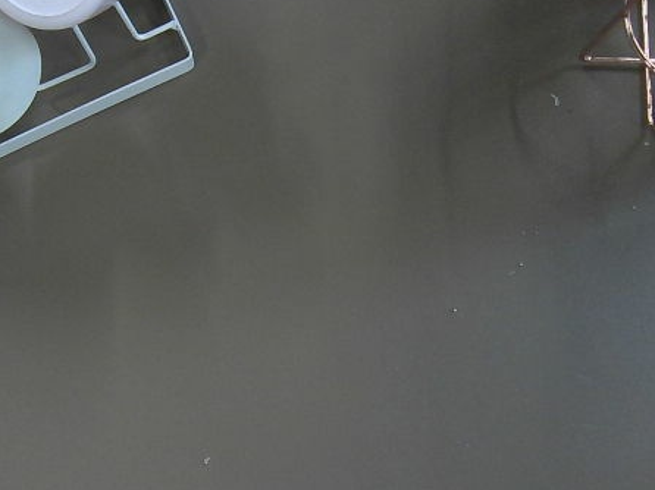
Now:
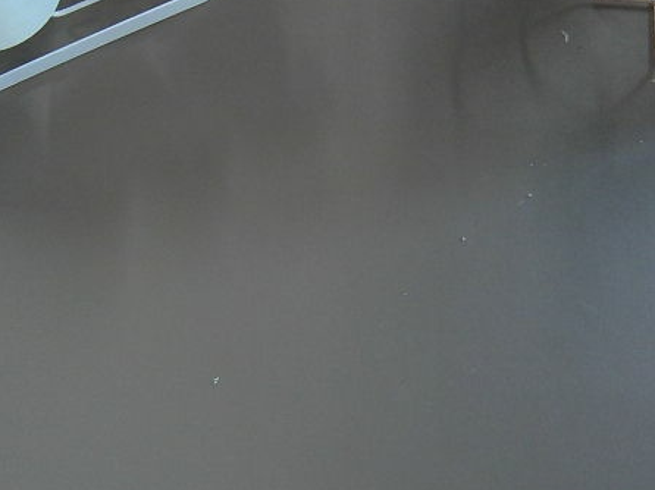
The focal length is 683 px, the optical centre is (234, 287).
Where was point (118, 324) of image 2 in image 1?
[106, 404]
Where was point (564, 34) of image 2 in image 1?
[554, 97]
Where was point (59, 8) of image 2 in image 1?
[42, 82]
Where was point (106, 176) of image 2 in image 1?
[92, 252]
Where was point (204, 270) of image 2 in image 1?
[193, 347]
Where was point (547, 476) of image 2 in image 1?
out of view
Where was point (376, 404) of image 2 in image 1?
[370, 482]
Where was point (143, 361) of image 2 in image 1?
[132, 442]
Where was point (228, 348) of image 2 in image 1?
[218, 427]
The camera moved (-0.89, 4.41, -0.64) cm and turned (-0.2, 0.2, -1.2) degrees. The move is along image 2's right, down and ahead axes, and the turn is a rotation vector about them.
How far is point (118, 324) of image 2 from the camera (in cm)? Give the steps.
Match in image 1: (106, 404)
Lens distortion: small
With the camera's turn undone = (106, 404) rotated by (0.2, -0.2, 1.2) degrees = (101, 399)
Shift in y = 399 - 324 = 75 px
Pixels from centre = 399 - 287 = 112 px
Depth = (focal length × move down - pixels from centre × move ahead) / shift = (683 × 4.41 - 112 × (-0.64)) / 75 = (3012.03 - (-71.68)) / 75 = 3083.71 / 75 = 41.1 cm
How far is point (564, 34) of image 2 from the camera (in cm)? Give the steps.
Match in image 1: (554, 97)
Lens distortion: small
With the camera's turn undone = (554, 97) rotated by (0.2, -0.2, 1.2) degrees = (555, 101)
Shift in y = 101 - 34 = 67 px
Pixels from centre = 101 - 287 = -186 px
Depth = (focal length × move down - pixels from centre × move ahead) / shift = (683 × 4.41 - (-186) × (-0.64)) / 67 = (3012.03 - 119.04) / 67 = 2892.99 / 67 = 43.2 cm
